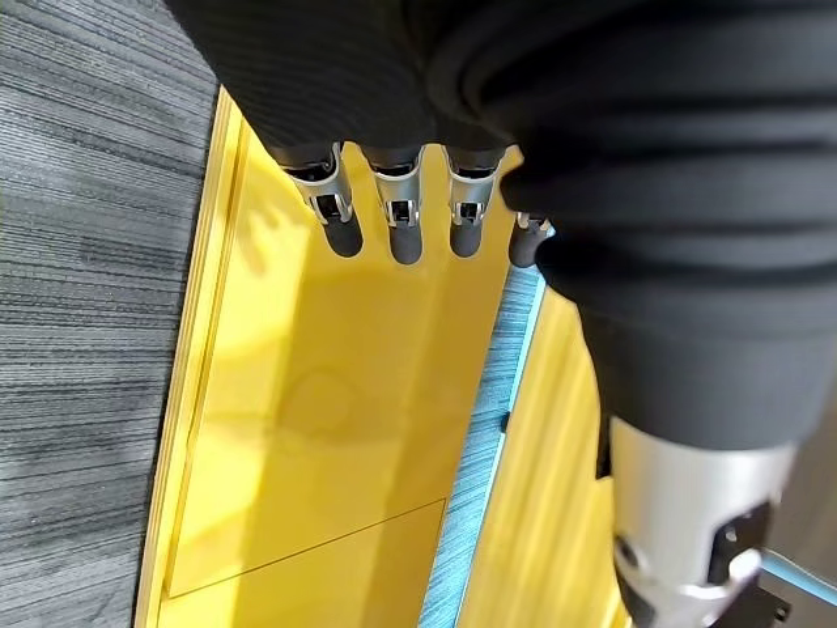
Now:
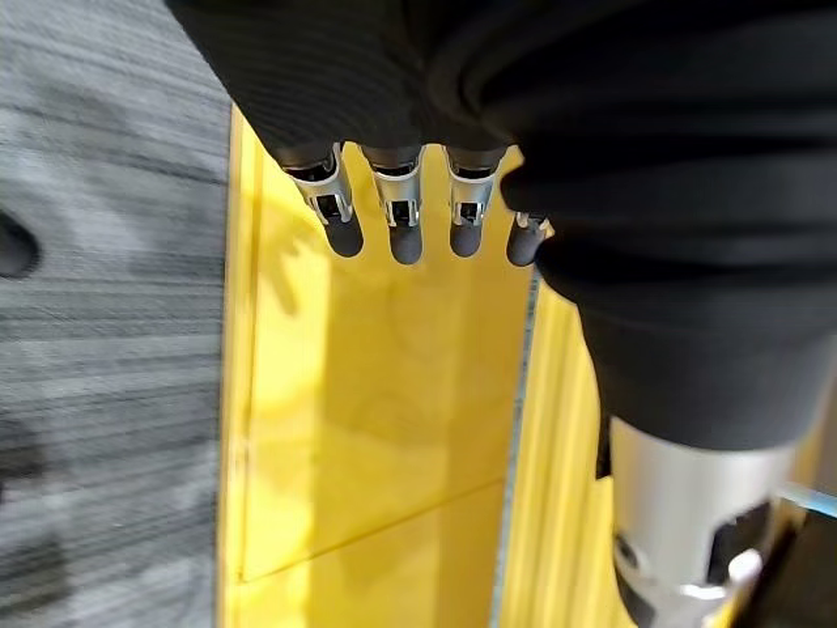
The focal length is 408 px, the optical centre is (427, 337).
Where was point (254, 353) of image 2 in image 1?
[208, 370]
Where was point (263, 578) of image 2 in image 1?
[187, 594]
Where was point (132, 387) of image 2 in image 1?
[67, 380]
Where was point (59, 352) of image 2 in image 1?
out of view
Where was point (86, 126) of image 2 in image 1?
[52, 101]
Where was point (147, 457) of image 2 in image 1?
[75, 453]
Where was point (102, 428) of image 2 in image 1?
[29, 420]
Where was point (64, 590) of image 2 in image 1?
out of view
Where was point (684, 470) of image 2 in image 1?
on the gripper
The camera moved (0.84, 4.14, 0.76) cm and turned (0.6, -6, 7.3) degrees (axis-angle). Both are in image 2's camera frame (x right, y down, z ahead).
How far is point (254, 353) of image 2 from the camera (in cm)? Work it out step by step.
Match in image 1: (208, 370)
Lens distortion: small
With the camera's turn undone = (208, 370) rotated by (-0.6, 6, -7.3) degrees = (266, 396)
Disparity in y = 396 - 353 = 43 px
Pixels from centre = 396 - 337 = 59 px
Depth = (focal length * move down - pixels from centre * move ahead) / disparity = (408 * 4.14 - 59 * 0.76) / 43 = (1689.12 - 44.84) / 43 = 1644.28 / 43 = 38.2 cm
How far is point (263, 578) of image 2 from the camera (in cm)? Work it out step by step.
Match in image 1: (187, 594)
Lens distortion: small
With the camera's turn undone = (187, 594) rotated by (-0.6, 6, -7.3) degrees = (272, 612)
Disparity in y = 612 - 578 = 34 px
Pixels from centre = 612 - 337 = 275 px
Depth = (focal length * move down - pixels from centre * move ahead) / disparity = (408 * 4.14 - 275 * 0.76) / 34 = (1689.12 - 209) / 34 = 1480.12 / 34 = 43.5 cm
